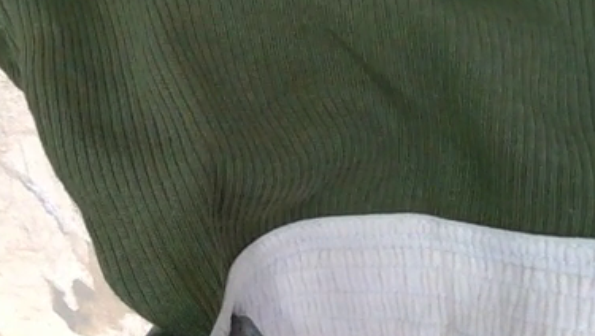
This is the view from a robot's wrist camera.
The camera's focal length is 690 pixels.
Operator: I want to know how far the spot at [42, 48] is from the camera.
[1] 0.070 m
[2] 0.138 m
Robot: 2
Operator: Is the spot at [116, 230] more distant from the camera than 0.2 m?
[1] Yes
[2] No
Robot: 2
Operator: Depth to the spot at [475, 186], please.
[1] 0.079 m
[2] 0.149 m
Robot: 2
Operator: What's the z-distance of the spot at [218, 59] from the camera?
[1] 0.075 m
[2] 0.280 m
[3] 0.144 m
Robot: 3
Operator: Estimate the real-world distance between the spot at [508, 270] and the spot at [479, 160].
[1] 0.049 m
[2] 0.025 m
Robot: 2
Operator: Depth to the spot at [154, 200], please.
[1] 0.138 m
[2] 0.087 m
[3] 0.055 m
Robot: 1
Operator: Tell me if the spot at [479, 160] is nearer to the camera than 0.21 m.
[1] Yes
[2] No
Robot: 1
